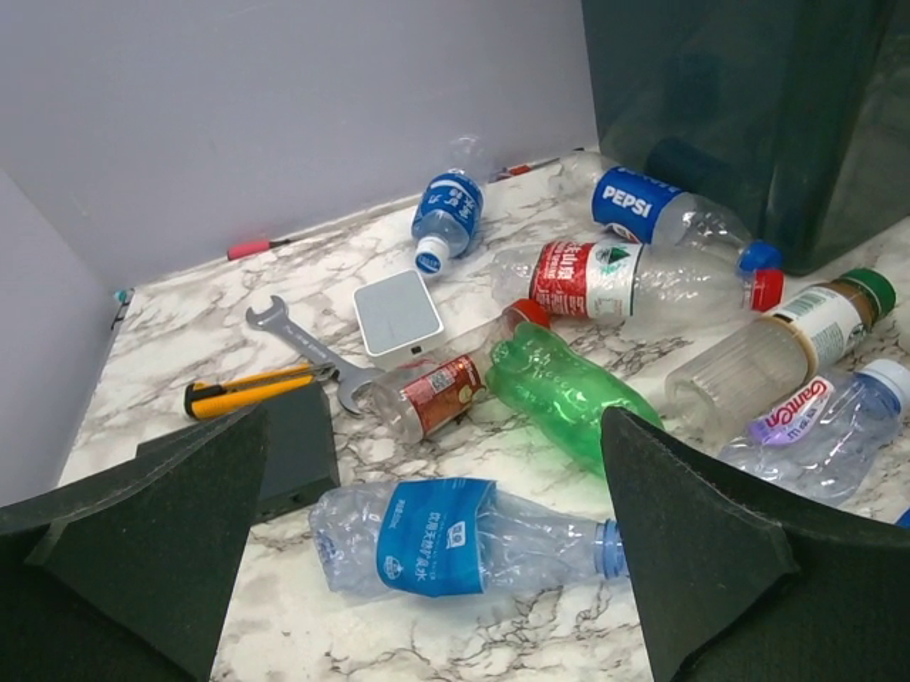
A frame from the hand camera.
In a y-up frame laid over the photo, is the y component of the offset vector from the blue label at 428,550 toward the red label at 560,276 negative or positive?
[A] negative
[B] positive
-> B
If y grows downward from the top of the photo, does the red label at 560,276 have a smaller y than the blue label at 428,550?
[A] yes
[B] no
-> A
